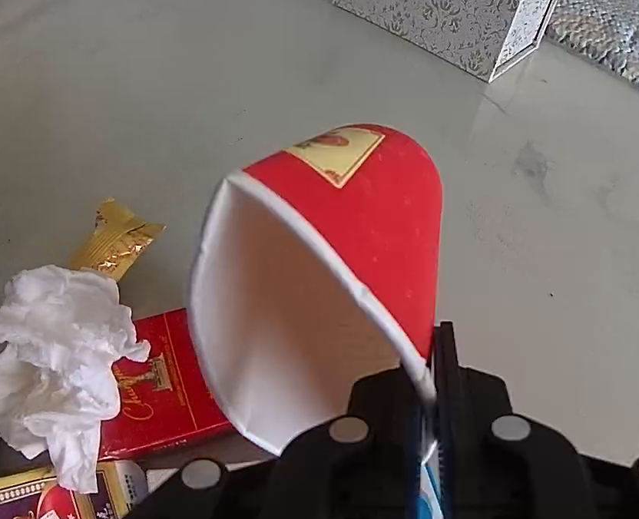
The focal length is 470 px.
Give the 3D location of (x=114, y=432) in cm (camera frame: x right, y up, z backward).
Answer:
(-8.5, -6.9, -16.9)

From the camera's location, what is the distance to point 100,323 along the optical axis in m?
0.150

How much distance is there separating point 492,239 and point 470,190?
0.040m

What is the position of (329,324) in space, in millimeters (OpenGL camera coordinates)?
(3, -19, -139)

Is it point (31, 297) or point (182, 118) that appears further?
point (182, 118)

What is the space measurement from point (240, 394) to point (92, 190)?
0.206m

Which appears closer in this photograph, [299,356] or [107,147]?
[299,356]

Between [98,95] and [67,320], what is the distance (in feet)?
0.822

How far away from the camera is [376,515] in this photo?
6.8 cm

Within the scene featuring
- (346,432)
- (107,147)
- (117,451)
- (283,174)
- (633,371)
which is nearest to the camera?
(346,432)

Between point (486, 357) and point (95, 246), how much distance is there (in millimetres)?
197

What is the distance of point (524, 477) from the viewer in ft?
0.214

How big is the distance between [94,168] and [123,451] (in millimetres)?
187

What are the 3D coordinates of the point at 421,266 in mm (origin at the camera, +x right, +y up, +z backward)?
(24, -2, -111)

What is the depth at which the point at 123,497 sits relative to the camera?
16.1 centimetres

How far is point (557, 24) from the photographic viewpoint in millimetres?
615

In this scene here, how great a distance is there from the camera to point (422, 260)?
112mm

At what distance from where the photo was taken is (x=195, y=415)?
17.7 centimetres

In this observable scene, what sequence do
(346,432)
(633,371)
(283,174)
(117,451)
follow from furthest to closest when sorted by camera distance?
(633,371) > (117,451) > (283,174) > (346,432)

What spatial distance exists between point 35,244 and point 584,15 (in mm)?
855

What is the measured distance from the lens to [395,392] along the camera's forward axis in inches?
3.64

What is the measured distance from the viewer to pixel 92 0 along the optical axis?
42.9cm

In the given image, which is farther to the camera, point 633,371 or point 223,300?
point 633,371
